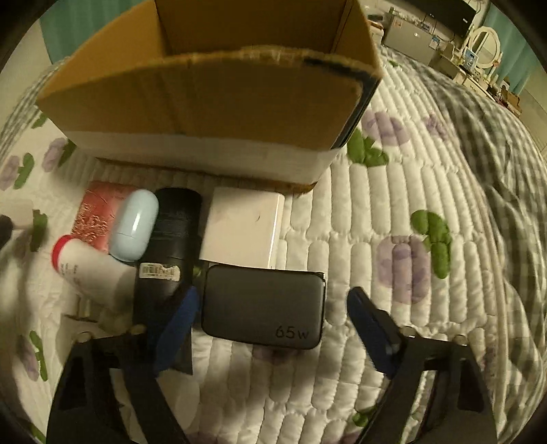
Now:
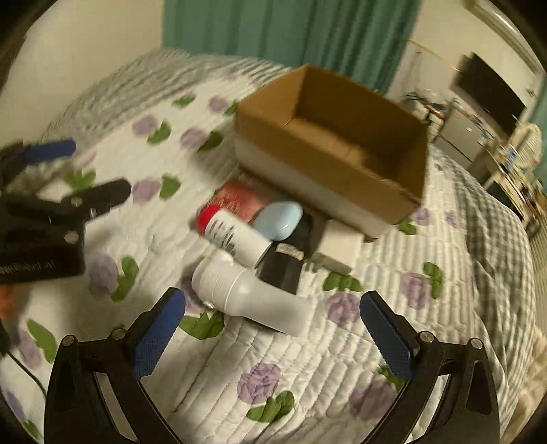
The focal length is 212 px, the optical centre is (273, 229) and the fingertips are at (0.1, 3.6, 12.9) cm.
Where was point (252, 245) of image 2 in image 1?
[101, 285]
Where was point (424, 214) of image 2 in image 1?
[392, 127]
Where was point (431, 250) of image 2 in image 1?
[420, 187]
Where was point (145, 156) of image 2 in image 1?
[17, 204]
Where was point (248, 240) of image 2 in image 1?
[96, 278]
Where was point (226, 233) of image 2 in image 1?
[75, 277]
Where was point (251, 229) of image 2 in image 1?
[102, 256]
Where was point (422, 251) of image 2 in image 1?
[404, 193]
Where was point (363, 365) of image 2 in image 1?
[329, 413]
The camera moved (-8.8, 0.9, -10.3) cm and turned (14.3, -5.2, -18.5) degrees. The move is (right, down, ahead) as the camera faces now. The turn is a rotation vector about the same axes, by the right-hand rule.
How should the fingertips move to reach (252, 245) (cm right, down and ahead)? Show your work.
Same point in image 1: (101, 285)
Lens distortion: too large to triangulate
Depth ≈ 20.0 cm
Right of the camera = (x - centre x) × depth / focal length = (252 - 273) × 20.0 / 212 = -2.0 cm
Down from the camera = (y - centre y) × depth / focal length = (245 - 229) × 20.0 / 212 = 1.5 cm
From the fingertips = (right, down, depth) - fingertips = (-2.0, 1.5, 20.0) - (0.1, 3.6, 12.9) = (-2.1, -2.1, 7.1) cm
Would closing now pinch that exact spot? no
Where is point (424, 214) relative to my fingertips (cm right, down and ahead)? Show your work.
Same point in image 1: (392, 127)
Lens distortion: too large to triangulate
Depth ≈ 25.7 cm
Right of the camera ≈ 22.7 cm
Down from the camera ≈ -2.3 cm
From the fingertips = (right, down, depth) - fingertips = (22.7, -2.3, 25.7) - (0.1, 3.6, 12.9) = (22.6, -5.9, 12.8) cm
Would closing now pinch that exact spot? no
